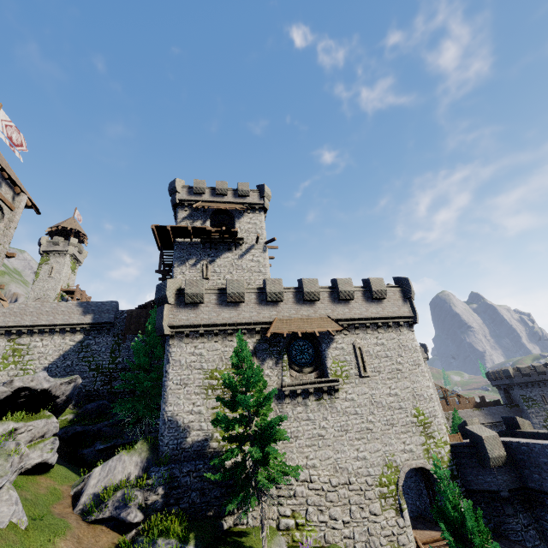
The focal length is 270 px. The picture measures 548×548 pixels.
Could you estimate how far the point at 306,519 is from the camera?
15.4 m

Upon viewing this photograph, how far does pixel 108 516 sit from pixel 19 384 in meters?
9.83

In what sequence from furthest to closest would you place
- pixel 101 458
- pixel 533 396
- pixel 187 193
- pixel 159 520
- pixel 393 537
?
pixel 533 396 → pixel 187 193 → pixel 101 458 → pixel 393 537 → pixel 159 520

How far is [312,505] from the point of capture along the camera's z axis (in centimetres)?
1582

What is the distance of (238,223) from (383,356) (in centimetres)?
1990

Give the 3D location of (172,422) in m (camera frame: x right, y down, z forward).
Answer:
(-6.25, 9.16, 16.89)

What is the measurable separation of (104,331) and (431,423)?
3252 cm

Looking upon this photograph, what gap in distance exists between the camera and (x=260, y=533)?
12.8m

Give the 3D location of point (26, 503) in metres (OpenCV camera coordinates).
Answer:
(-11.64, 10.80, 12.87)

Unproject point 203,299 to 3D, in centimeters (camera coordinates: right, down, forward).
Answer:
(-516, 184, 2000)

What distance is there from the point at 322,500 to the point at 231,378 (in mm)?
9243

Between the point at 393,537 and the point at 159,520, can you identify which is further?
the point at 393,537

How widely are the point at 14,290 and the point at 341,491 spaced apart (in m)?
95.7

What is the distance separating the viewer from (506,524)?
17.2 m

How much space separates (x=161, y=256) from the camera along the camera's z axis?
29438mm

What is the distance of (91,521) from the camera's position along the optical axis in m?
13.4

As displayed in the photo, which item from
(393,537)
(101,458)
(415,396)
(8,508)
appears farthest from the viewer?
(101,458)

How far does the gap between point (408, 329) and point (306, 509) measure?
48.6 feet

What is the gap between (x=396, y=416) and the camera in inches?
770

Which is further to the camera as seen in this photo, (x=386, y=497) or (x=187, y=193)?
(x=187, y=193)

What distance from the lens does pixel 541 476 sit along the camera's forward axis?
16.8m

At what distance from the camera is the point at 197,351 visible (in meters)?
19.0

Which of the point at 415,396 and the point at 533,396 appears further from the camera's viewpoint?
the point at 533,396
